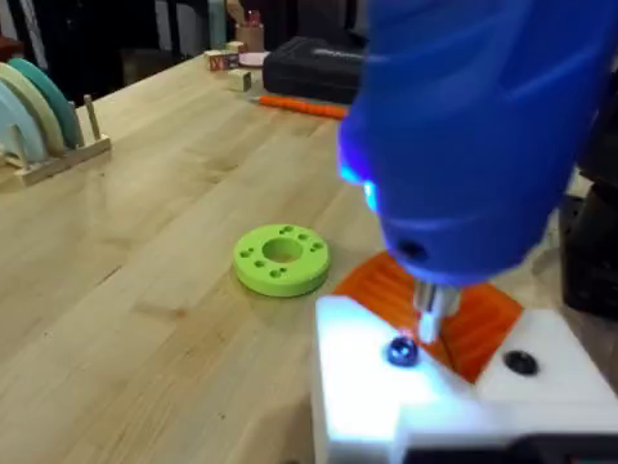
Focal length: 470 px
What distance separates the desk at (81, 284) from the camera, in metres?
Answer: 0.408 metres
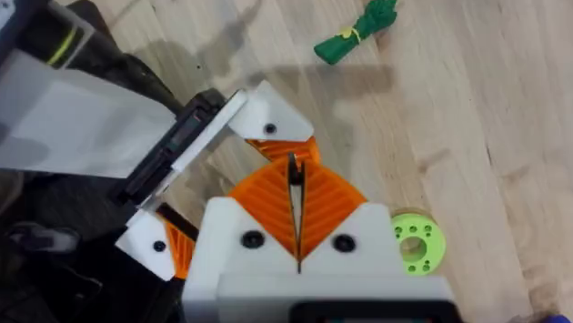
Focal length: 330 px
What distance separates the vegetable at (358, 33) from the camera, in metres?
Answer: 0.373 metres
